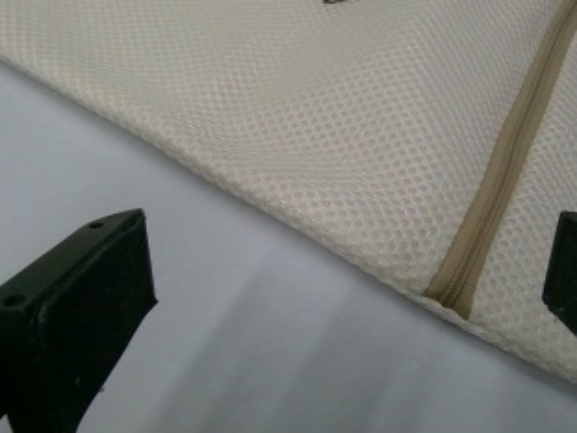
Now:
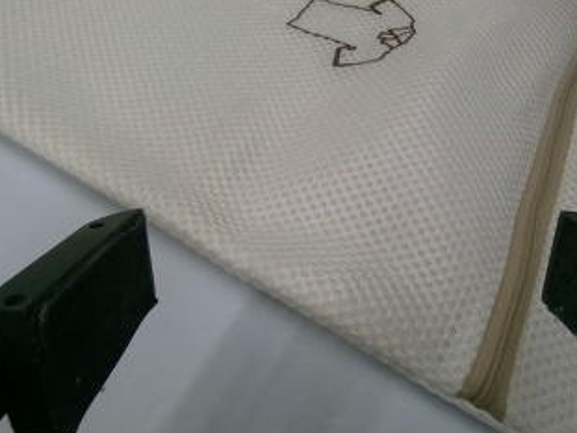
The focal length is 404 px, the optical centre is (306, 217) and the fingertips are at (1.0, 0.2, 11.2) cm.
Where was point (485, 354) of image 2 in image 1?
[453, 254]
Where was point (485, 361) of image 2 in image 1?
[453, 261]
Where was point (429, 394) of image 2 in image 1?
[399, 296]
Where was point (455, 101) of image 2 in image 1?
[443, 33]
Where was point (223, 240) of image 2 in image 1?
[215, 156]
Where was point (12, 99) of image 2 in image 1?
[11, 25]
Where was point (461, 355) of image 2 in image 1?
[429, 255]
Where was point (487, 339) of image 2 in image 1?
[457, 241]
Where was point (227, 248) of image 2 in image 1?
[220, 163]
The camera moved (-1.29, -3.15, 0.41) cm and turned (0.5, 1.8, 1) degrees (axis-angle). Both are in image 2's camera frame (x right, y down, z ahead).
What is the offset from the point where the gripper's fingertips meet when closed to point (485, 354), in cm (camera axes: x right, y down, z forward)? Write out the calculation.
Same point in image 1: (453, 254)
Lens distortion: small
Corrected for the turn = (453, 254) rotated by (-0.5, -1.8, -1) degrees = (440, 255)
Disparity in y = 255 − 354 = -99 px
Pixels from centre = 255 − 217 = 38 px
Depth = (focal length × move down − pixels from centre × move ahead) ÷ disparity = (404 × (-3.15) − 38 × 0.41) ÷ (-99) = (-1272.6 − 15.58) ÷ (-99) = -1288.18 ÷ (-99) = 13.0 cm
Right of the camera = (x − centre x) × depth ÷ focal length = (485 − 306) × 13.0 ÷ 404 = 5.8 cm
Down from the camera = (y − centre y) × depth ÷ focal length = (354 − 217) × 13.0 ÷ 404 = 4.4 cm
Offset = (right, down, depth) − fingertips = (5.8, 4.4, 13.0) − (1.0, 0.2, 11.2) = (4.8, 4.2, 1.8) cm
Between the fingers? no
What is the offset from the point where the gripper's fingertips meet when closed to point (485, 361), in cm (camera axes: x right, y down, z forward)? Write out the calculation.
Same point in image 1: (453, 261)
Lens distortion: small
Corrected for the turn = (453, 261) rotated by (-0.5, -1.8, -1) degrees = (440, 262)
Disparity in y = 262 − 361 = -99 px
Pixels from centre = 262 − 217 = 45 px
Depth = (focal length × move down − pixels from centre × move ahead) ÷ disparity = (404 × (-3.15) − 45 × 0.41) ÷ (-99) = (-1272.6 − 18.45) ÷ (-99) = -1291.05 ÷ (-99) = 13.0 cm
Right of the camera = (x − centre x) × depth ÷ focal length = (485 − 306) × 13.0 ÷ 404 = 5.8 cm
Down from the camera = (y − centre y) × depth ÷ focal length = (361 − 217) × 13.0 ÷ 404 = 4.6 cm
Offset = (right, down, depth) − fingertips = (5.8, 4.6, 13.0) − (1.0, 0.2, 11.2) = (4.8, 4.4, 1.8) cm
Between the fingers? no
